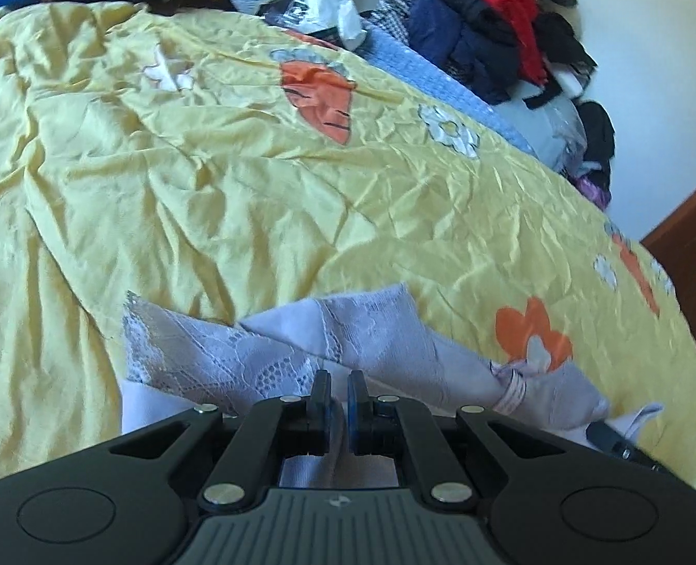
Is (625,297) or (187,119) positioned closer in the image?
(187,119)

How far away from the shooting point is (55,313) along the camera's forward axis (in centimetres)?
14.7

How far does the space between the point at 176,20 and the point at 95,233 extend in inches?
13.49

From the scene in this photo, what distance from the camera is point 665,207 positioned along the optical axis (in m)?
1.499

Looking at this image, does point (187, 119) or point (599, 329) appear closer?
point (187, 119)

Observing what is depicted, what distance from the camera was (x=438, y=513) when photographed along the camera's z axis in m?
0.054

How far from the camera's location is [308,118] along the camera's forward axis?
32.7 cm

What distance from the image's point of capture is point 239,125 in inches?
10.71

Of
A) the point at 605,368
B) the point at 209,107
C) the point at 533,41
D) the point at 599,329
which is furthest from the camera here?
the point at 533,41

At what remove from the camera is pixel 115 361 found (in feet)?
0.500

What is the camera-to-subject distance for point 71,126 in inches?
7.87

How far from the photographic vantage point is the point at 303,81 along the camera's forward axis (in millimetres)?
371

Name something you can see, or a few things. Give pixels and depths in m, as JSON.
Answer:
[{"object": "small lavender garment", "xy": [385, 347], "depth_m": 0.216}, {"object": "yellow bedspread", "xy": [240, 191], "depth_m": 0.240}]

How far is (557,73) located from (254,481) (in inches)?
66.86

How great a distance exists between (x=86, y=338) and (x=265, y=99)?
0.844 ft

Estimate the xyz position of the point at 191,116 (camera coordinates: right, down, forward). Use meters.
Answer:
(-0.117, -0.126, 0.257)

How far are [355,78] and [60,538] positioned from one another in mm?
484

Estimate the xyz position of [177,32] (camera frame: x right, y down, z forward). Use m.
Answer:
(-0.180, -0.268, 0.323)
